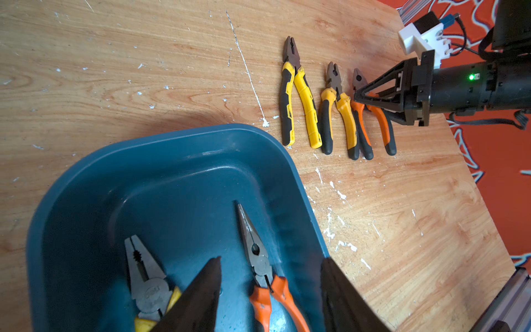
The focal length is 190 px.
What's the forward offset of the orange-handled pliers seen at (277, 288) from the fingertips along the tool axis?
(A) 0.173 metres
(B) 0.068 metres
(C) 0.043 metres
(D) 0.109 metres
C
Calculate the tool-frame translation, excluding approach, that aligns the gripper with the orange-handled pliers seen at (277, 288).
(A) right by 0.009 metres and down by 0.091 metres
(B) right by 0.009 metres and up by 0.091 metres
A
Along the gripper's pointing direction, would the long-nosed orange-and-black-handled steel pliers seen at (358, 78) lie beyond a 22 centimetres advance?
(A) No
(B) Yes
B
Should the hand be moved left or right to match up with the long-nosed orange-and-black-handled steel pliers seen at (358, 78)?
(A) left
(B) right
B
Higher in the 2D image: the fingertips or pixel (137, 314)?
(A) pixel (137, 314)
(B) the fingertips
B
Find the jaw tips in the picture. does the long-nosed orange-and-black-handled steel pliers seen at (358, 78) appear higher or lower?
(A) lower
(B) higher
B
